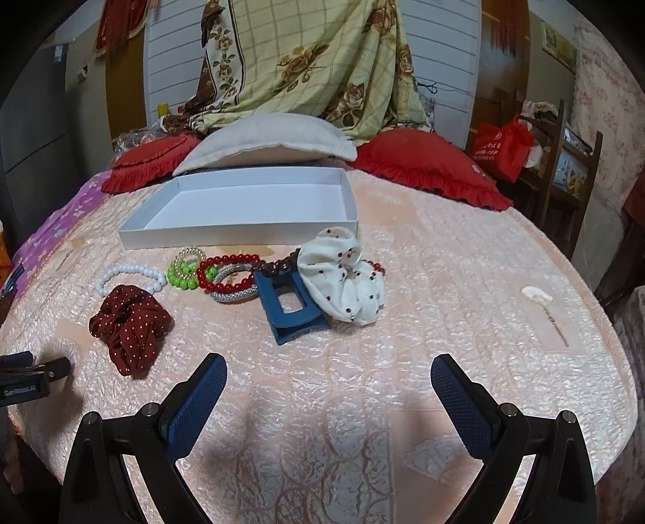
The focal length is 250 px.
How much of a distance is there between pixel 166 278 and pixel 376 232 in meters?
0.265

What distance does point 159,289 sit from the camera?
223 millimetres

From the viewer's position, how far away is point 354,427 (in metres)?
0.144

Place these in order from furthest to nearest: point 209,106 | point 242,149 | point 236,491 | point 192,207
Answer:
point 209,106 > point 242,149 > point 192,207 > point 236,491

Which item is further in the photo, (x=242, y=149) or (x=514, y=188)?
(x=514, y=188)

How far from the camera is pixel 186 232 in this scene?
0.264 metres

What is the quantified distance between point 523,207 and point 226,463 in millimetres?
1260

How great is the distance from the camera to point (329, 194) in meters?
0.399

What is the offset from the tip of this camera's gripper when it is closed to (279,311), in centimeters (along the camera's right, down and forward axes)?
(-3.6, -1.7, 5.7)

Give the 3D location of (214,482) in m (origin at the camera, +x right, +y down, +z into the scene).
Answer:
(-0.069, 0.123, 0.108)

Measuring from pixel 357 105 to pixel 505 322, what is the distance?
994mm

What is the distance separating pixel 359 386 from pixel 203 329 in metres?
0.137

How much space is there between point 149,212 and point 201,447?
14.92 inches

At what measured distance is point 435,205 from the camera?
40.8 centimetres

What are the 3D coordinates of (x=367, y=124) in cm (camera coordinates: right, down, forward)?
(18.2, -68.4, 88.0)

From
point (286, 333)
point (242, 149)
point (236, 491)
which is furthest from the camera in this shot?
point (242, 149)

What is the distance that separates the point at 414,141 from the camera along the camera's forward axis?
0.495m

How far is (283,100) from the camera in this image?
78.3 centimetres

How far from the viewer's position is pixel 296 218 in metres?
0.334

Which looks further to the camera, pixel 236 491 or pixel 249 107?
pixel 249 107

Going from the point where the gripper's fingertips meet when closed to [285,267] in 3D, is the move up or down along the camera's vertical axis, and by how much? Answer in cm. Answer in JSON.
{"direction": "up", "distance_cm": 5.3}

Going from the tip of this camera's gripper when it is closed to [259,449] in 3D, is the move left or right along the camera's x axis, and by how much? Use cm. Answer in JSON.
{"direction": "left", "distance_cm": 4.2}

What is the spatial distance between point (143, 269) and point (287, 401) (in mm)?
231

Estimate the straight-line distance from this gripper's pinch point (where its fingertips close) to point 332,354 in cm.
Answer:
5.9

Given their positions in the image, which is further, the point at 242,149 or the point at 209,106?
the point at 209,106

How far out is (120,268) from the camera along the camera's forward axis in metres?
0.243

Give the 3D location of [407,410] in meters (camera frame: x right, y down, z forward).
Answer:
(0.058, 0.087, 0.153)
